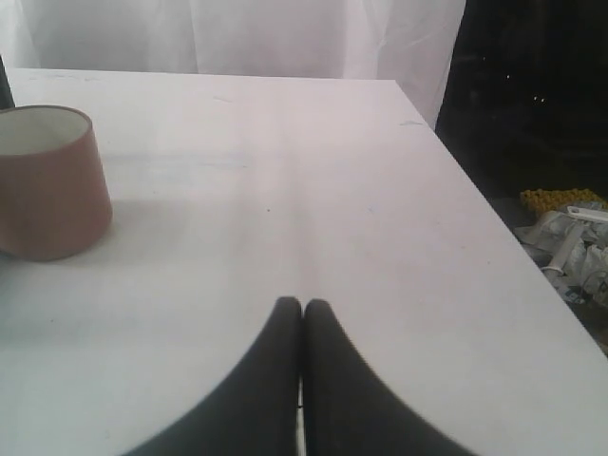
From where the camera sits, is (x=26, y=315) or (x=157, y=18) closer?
(x=26, y=315)

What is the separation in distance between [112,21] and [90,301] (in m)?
0.55

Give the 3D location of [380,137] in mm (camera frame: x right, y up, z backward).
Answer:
(92, 85, -553)

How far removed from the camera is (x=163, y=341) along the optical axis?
0.964 feet

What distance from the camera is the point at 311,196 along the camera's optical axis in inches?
17.25

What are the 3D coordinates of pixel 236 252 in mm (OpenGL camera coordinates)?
(-52, -33, -367)

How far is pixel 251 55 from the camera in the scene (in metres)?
0.77

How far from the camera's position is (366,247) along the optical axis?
1.241 ft

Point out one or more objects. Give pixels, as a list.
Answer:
- pink mug (47, 182)

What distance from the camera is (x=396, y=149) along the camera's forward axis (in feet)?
1.73

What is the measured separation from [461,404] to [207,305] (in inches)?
6.66

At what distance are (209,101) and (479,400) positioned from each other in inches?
18.80

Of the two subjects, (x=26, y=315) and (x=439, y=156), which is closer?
(x=26, y=315)

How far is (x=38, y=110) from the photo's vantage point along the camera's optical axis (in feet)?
1.12

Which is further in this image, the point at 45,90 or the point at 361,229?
the point at 45,90

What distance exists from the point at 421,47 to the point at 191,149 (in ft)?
1.57

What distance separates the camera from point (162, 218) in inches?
15.67

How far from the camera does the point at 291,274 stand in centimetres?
34.9
